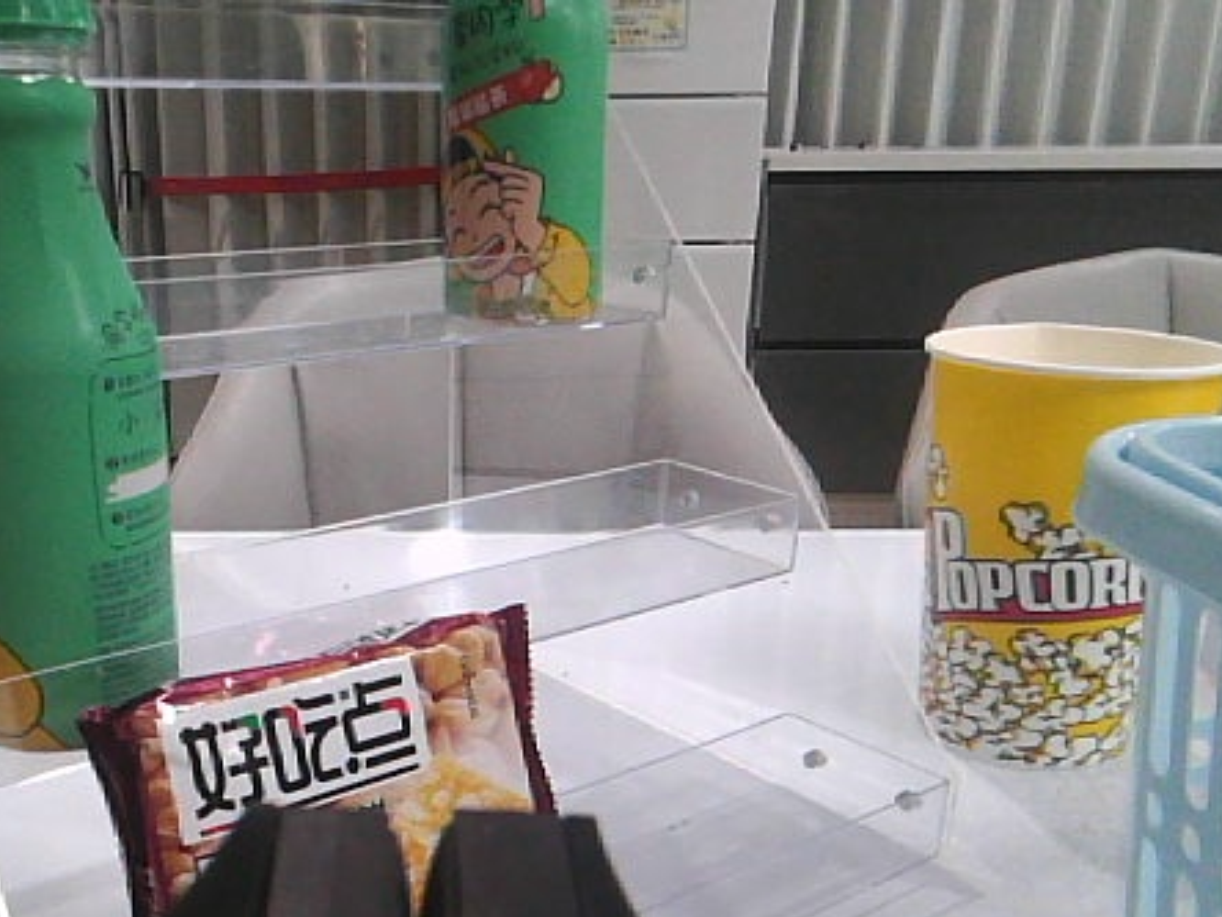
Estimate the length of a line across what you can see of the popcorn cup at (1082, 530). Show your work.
Actual span ≈ 19.4 cm
Opposite edges: (1078, 765), (1086, 327)
Span in the image = √((1086 - 1078)² + (765 - 327)²) = 438 px
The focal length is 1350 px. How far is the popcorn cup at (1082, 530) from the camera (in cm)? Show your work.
Distance = focal length · actual span / span in the image = 1350 · 19.4 / 438 = 59.8 cm
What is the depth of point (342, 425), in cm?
111.8
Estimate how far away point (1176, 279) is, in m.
1.13
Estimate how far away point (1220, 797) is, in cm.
33.6
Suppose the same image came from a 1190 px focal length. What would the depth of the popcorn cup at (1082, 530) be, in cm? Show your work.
Distance = focal length · actual span / span in the image = 1190 · 19.4 / 438 = 52.7 cm
